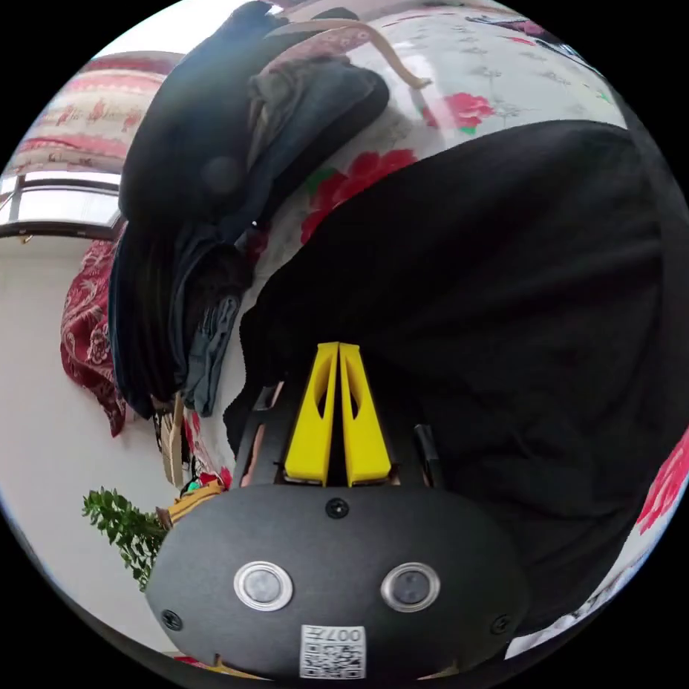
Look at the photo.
[INFO] the point at [180, 475] depth from viewpoint (cm): 60
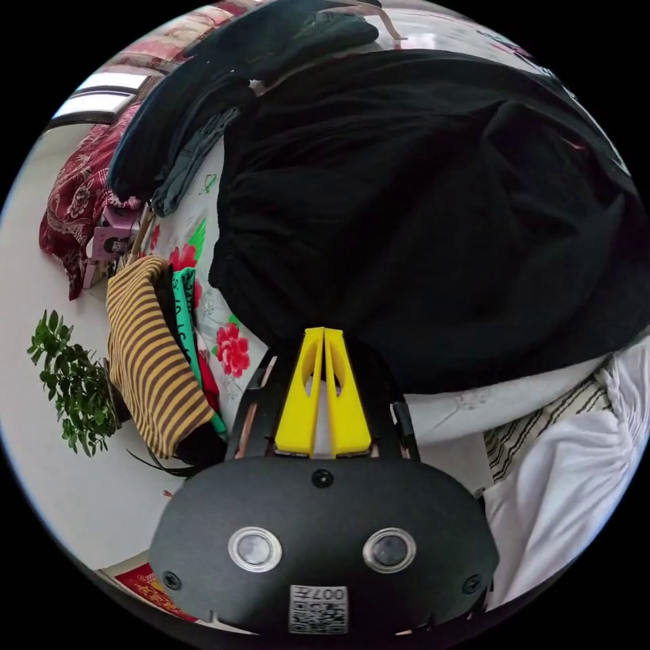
[INFO] the point at [432, 403] depth from viewpoint (cm): 16
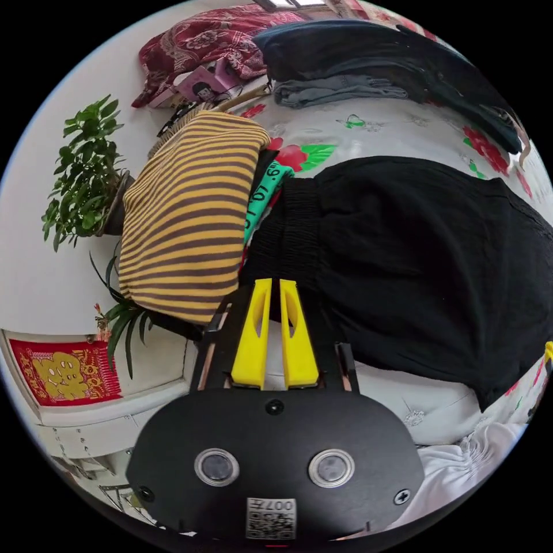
[INFO] the point at [141, 300] depth from viewpoint (cm): 23
